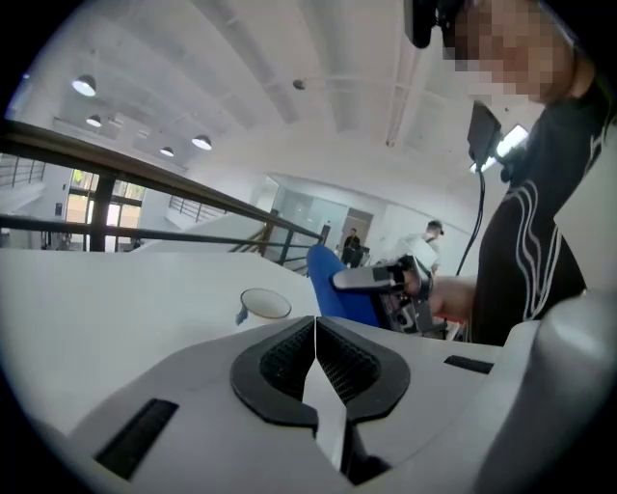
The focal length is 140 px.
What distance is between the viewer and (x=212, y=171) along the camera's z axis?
166.26 inches

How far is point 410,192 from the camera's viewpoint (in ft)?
8.73

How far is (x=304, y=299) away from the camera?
0.53 metres

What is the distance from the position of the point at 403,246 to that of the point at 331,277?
5.23 inches

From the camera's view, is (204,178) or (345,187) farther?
(204,178)

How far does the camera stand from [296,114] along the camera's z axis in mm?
3020

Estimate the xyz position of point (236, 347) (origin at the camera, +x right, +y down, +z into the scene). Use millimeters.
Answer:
(-39, 52, 61)

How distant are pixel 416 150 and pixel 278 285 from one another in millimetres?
3939

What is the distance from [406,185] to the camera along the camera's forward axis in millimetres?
2678

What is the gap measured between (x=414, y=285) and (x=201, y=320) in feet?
1.24

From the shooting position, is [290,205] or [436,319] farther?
[290,205]

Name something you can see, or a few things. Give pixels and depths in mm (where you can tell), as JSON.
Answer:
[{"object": "mug", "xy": [261, 307]}, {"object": "cloth", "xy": [327, 281], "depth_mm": 191}]

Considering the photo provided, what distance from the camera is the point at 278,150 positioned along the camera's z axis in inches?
135.90

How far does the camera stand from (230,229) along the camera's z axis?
246.3 centimetres

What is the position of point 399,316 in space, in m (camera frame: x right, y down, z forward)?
(0.128, 0.104, 0.183)

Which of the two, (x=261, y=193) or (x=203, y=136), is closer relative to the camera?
(x=203, y=136)

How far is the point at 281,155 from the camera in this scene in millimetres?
3435

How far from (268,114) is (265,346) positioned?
488.0 centimetres
